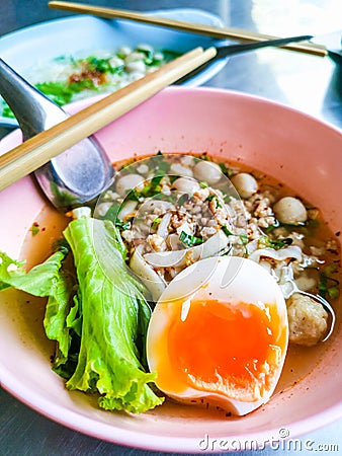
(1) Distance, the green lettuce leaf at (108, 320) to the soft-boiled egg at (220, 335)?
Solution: Roughly 38 millimeters.
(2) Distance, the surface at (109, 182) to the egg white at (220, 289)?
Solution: Roughly 91 millimeters.
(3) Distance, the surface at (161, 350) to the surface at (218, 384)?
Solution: Roughly 23 millimeters.
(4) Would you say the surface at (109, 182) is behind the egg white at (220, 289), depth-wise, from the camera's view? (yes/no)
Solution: yes
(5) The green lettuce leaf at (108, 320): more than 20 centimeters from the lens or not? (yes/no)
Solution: yes
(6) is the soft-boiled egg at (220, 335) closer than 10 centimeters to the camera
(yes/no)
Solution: no
